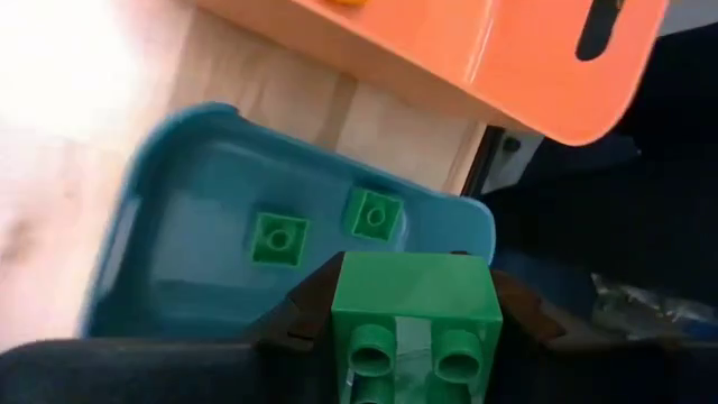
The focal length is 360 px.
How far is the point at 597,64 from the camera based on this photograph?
0.21m

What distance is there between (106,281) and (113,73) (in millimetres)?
109

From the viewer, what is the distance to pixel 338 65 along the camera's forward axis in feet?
0.73

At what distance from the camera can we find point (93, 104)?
0.614ft

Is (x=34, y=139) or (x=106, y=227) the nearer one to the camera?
(x=34, y=139)

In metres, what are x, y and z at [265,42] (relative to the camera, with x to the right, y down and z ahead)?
(-0.059, -0.099, 0.220)

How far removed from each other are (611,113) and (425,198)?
12.0 centimetres

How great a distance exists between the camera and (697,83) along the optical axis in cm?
50.1

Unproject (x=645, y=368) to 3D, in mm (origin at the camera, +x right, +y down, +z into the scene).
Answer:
(29, 17, 36)

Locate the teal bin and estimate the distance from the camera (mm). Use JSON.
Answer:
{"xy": [168, 225], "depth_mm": 219}

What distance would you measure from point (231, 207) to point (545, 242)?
599 mm

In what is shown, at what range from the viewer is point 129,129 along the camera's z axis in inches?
7.76

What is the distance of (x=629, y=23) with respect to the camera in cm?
20.5

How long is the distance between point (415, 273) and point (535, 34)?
24.2 centimetres

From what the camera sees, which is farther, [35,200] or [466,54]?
[466,54]

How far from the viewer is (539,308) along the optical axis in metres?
0.07

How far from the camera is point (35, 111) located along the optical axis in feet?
0.58

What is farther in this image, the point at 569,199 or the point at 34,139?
the point at 569,199
